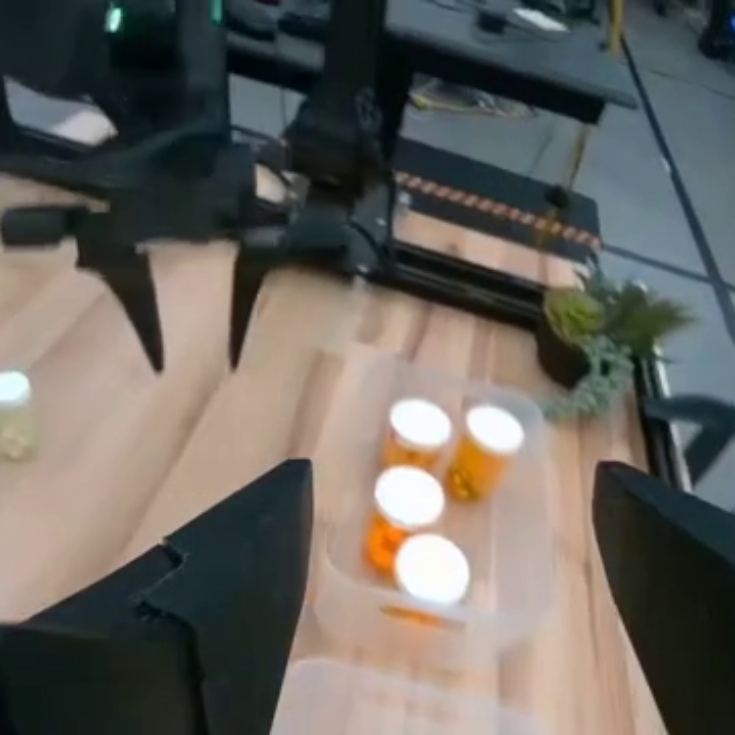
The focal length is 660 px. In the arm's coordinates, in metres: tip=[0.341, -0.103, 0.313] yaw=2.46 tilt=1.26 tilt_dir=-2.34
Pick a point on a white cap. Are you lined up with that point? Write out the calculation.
White cap: pixel (433, 574)
Where the gripper would land if it went straight down: below the picture
Error right in the picture ≈ 0.078 m
Error up in the picture ≈ 0.155 m
Picture right, in the arm's axes = (cos(yaw), sin(yaw)) = (cos(2.46), sin(2.46)) = (-0.777, 0.630)
Picture up, in the arm's axes = (-sin(yaw), cos(yaw)) = (-0.630, -0.777)
Move = error right × picture right + error up × picture up = 0.078 × (-0.777, 0.630) + 0.155 × (-0.630, -0.777) = (-0.158, -0.071) m
Goal = tip + move = (0.341, -0.103) + (-0.158, -0.071) = (0.183, -0.174) m
Length of the move = √((-0.158)² + (-0.071)²) = 0.173 m
Lined up (within 0.02 m)? 0.173 ≥ 0.02, so no
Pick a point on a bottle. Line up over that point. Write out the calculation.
Bottle: pixel (7, 388)
Where the gripper would land if it went straight down: below the picture
Error right in the picture ≈ -0.201 m
Error up in the picture ≈ 0.246 m
Picture right, in the arm's axes = (cos(yaw), sin(yaw)) = (cos(2.46), sin(2.46)) = (-0.777, 0.630)
Picture up, in the arm's axes = (-sin(yaw), cos(yaw)) = (-0.630, -0.777)
Move = error right × picture right + error up × picture up = -0.201 × (-0.777, 0.630) + 0.246 × (-0.630, -0.777) = (0.001, -0.318) m
Goal = tip + move = (0.341, -0.103) + (0.001, -0.318) = (0.342, -0.421) m
Length of the move = √(0.001² + (-0.318)²) = 0.318 m
Lined up to begin with (within 0.02 m)? 0.318 ≥ 0.02, so no
